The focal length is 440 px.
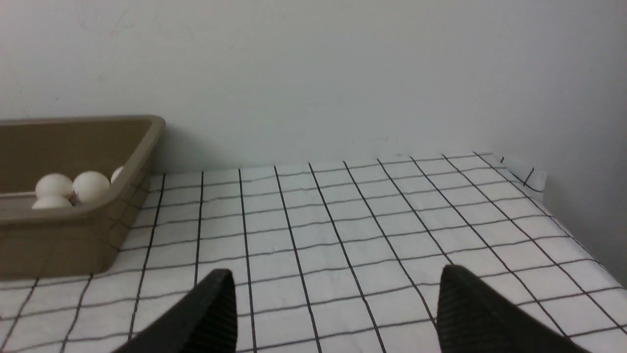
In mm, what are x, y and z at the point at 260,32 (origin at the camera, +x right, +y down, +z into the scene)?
(-73, -179, 525)

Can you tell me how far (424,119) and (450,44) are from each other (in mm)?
102

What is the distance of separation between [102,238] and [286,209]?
0.19m

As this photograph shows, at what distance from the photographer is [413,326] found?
1.173 ft

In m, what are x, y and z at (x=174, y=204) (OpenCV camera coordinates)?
(-0.176, 0.024, 0.526)

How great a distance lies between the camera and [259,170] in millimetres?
601

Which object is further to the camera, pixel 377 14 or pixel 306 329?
pixel 377 14

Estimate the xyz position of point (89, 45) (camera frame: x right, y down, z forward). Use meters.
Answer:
(-0.267, -0.159, 0.511)

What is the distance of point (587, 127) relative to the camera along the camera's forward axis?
0.65 meters

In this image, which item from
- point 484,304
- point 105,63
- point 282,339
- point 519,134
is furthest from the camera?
point 519,134

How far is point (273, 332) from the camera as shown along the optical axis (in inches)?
13.86

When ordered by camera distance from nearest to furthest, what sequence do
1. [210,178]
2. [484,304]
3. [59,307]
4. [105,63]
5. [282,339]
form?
1. [484,304]
2. [282,339]
3. [59,307]
4. [105,63]
5. [210,178]

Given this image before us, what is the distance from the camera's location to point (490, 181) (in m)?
0.57

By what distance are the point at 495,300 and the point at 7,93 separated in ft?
2.01

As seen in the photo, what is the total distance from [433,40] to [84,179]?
1.466 feet

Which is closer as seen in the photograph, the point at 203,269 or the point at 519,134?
the point at 203,269

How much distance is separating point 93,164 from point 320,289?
342 mm

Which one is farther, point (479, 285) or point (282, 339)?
point (282, 339)

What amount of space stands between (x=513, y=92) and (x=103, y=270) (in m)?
0.54

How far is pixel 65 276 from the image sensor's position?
0.41 metres

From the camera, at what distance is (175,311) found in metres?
0.09

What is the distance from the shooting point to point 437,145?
63.2 cm

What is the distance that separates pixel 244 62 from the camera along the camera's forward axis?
1.772ft
